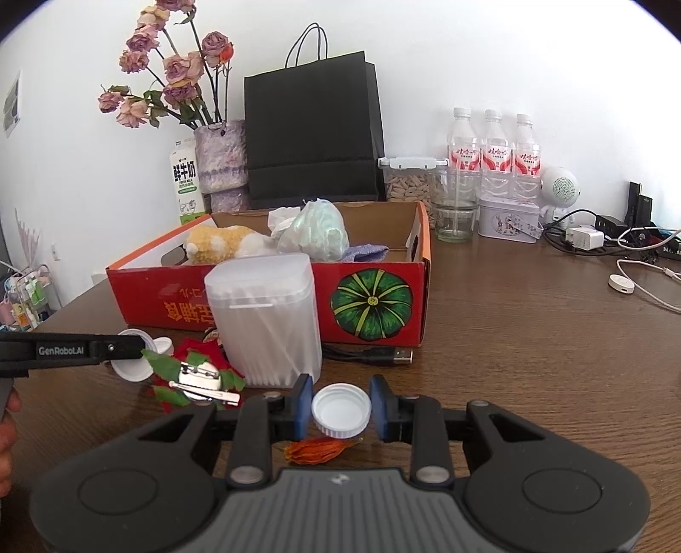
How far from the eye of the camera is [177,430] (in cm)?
7.4

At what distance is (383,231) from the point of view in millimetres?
428

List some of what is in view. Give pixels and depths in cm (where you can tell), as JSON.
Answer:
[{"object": "clear cotton-swab tub", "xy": [266, 319]}, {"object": "red flower pin", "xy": [196, 376], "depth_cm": 17.9}, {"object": "red box", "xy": [325, 283], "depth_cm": 22.7}, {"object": "table", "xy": [531, 340], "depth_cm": 23.4}, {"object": "white bottle cap", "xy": [340, 410], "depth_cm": 12.2}]

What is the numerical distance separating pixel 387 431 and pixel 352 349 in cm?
15.4

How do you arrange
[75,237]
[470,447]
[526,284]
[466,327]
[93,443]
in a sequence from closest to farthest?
[470,447] < [93,443] < [466,327] < [526,284] < [75,237]

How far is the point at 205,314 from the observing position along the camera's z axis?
0.271 metres

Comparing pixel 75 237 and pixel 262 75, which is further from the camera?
pixel 75 237

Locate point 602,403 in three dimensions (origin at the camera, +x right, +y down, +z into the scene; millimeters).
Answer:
(183, 68, 158)

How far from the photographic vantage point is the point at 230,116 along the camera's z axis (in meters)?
0.626

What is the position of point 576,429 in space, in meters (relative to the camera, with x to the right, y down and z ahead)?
(0.148, 0.077, 0.148)

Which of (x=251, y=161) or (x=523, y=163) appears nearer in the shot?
(x=523, y=163)

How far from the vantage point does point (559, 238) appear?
46.1 cm

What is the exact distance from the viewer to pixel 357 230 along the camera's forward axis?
436 mm

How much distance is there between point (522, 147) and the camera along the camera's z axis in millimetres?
463

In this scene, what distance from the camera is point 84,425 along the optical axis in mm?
175

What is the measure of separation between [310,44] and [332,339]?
633 millimetres

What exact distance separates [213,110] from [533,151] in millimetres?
646

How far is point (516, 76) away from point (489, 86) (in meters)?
0.066
